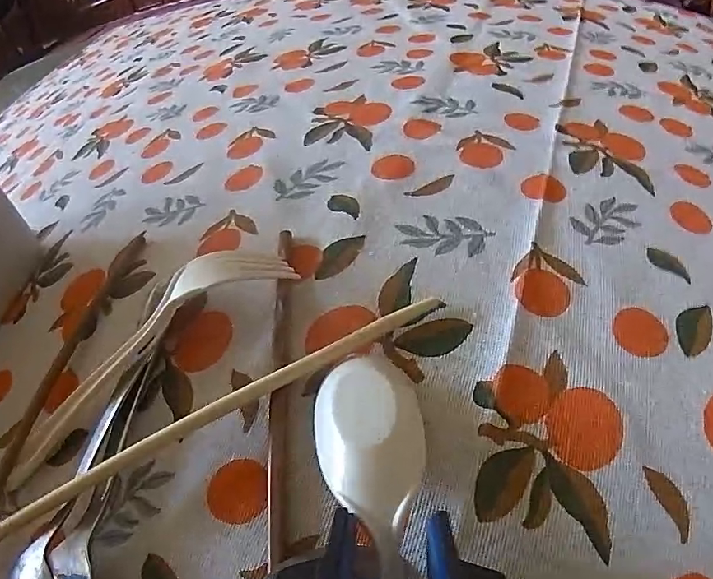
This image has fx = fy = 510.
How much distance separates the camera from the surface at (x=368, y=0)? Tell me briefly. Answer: Approximately 46.4 cm.
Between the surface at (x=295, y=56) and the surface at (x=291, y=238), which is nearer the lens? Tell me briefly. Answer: Going with the surface at (x=291, y=238).
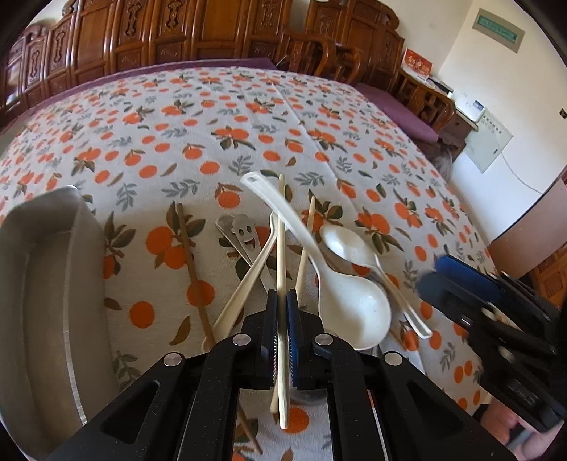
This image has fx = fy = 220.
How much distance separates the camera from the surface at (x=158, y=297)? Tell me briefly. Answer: Approximately 14.0 cm.
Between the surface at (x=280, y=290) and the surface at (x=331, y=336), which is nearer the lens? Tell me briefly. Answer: Going with the surface at (x=331, y=336).
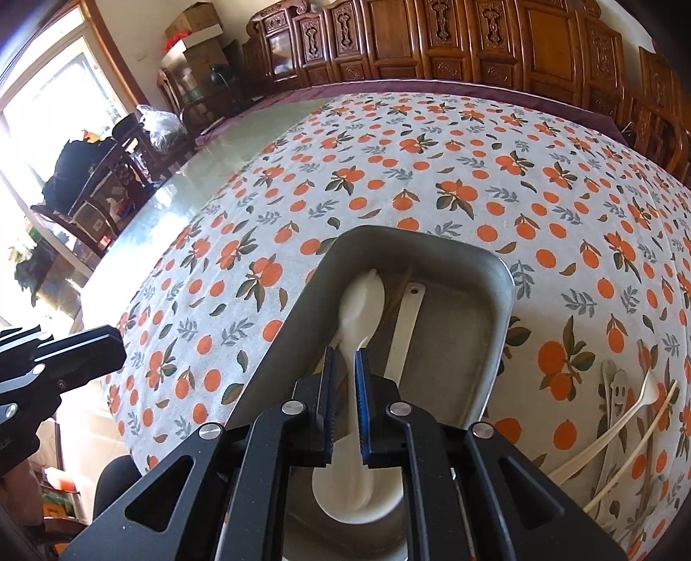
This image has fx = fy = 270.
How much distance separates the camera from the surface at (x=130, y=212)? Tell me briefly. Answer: Approximately 88.4 cm.
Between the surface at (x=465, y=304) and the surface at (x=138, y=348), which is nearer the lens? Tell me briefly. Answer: Going with the surface at (x=465, y=304).
